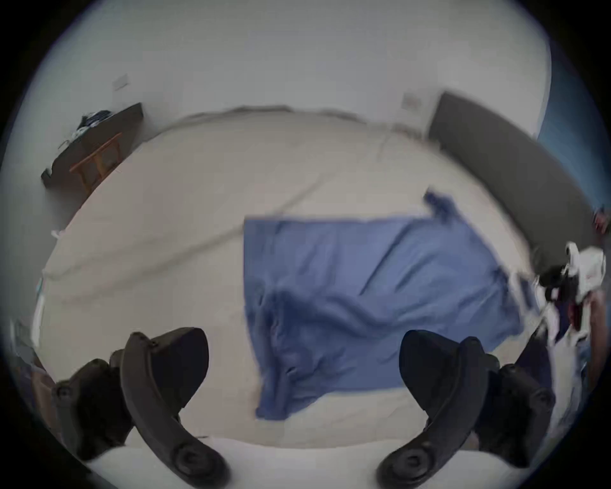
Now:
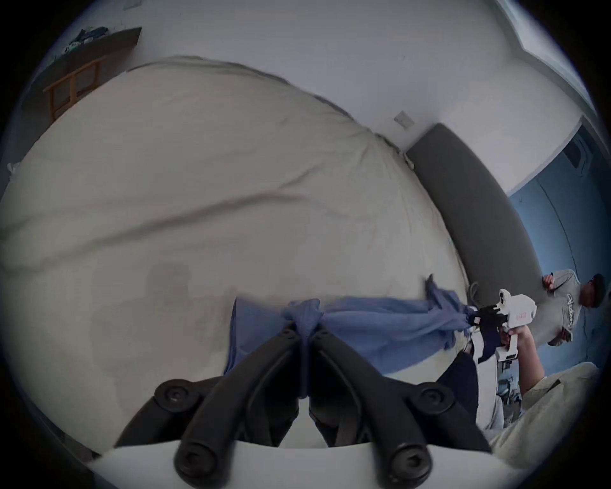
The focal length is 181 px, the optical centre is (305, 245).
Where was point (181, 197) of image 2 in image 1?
[211, 228]
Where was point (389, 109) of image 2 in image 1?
[393, 98]
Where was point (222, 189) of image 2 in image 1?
[244, 215]
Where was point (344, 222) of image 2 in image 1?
[368, 216]
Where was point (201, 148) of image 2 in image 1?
[223, 188]
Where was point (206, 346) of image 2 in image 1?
[235, 344]
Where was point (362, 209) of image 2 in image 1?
[388, 199]
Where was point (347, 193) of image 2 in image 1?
[367, 189]
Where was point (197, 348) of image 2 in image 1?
[226, 346]
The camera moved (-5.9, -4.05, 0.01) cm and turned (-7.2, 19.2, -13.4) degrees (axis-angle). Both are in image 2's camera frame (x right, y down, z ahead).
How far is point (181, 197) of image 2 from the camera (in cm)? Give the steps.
In image 1: (211, 228)
Lens distortion: too large to triangulate
Depth by eye ~ 21.3 cm
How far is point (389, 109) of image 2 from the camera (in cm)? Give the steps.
In image 1: (393, 98)
Lens distortion: too large to triangulate
Depth by eye ~ 99.3 cm
